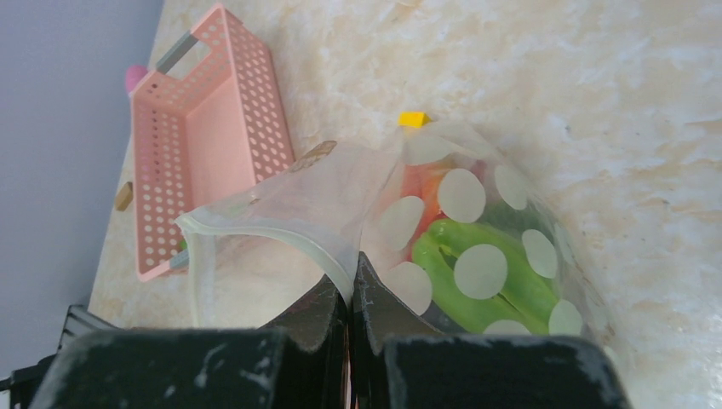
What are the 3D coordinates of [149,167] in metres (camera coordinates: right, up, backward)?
(-0.290, 0.054, -0.499)

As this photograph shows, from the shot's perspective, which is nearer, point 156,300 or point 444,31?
point 444,31

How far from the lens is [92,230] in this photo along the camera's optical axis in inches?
27.41

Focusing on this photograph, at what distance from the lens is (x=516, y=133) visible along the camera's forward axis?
0.309 meters

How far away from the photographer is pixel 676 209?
243mm

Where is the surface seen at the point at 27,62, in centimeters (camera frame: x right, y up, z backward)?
(-55.2, 23.9, -60.2)

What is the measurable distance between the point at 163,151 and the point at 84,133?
0.275 meters

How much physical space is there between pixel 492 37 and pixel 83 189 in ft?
2.411

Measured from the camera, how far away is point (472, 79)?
0.340 meters

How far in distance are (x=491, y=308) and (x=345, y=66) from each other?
0.329 meters

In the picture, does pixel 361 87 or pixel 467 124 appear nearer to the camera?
pixel 467 124

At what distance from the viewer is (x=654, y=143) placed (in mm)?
256

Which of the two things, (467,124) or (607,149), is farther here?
(467,124)

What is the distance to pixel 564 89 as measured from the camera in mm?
296

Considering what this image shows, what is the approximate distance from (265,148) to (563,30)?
0.972ft

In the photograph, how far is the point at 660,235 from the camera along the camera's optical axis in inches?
9.63

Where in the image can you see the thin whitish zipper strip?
[289, 239]

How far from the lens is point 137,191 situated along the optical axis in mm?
469
